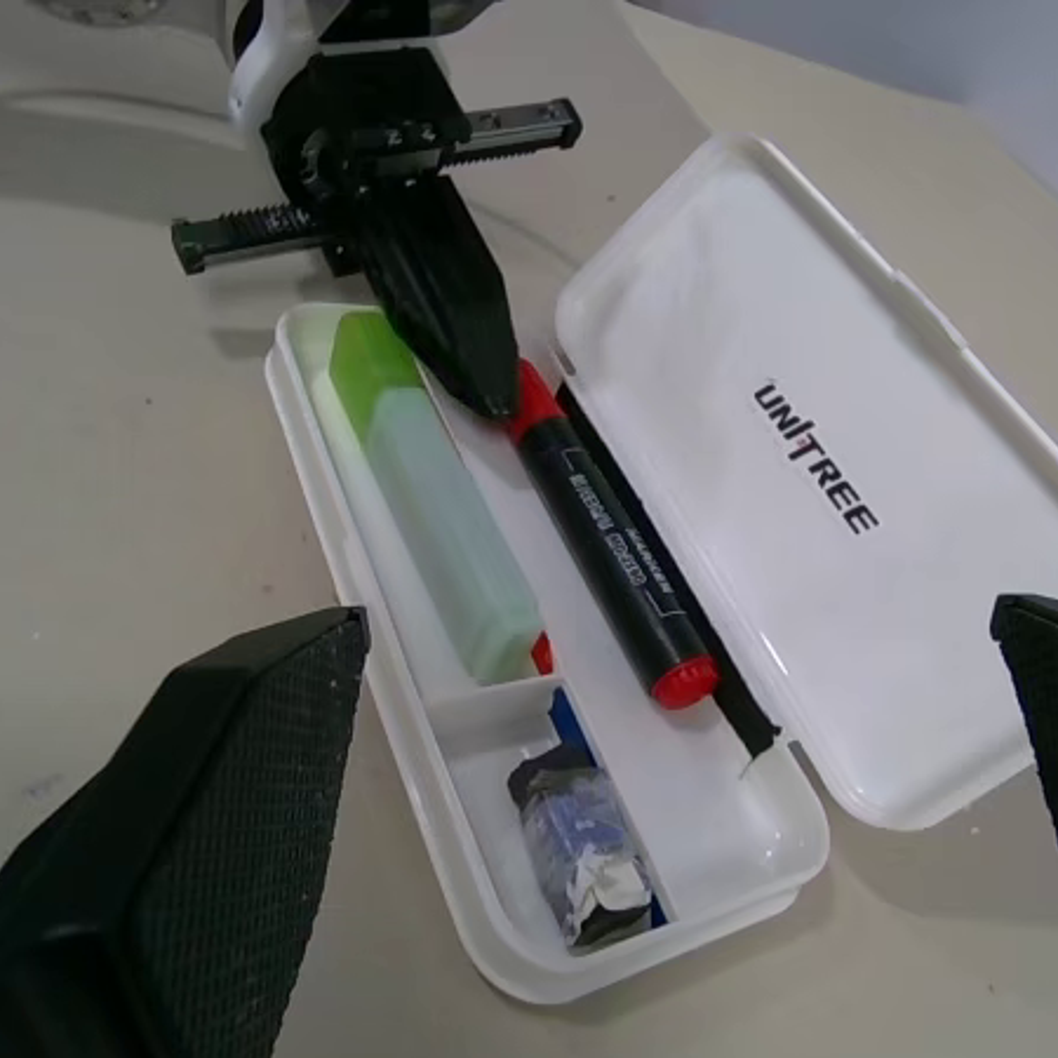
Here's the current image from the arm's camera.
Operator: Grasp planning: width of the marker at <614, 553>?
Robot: 1.7 cm
